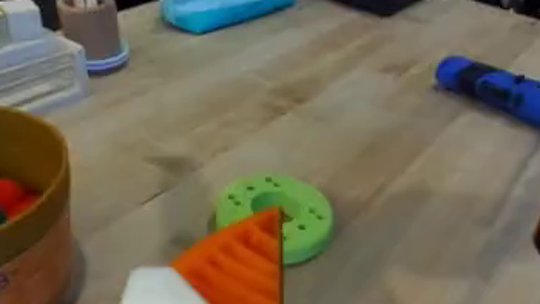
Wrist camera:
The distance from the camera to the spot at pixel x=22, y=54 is 52.4 cm.
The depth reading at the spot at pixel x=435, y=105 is 62.9 cm.
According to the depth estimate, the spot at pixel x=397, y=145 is 54.8 cm from the camera.
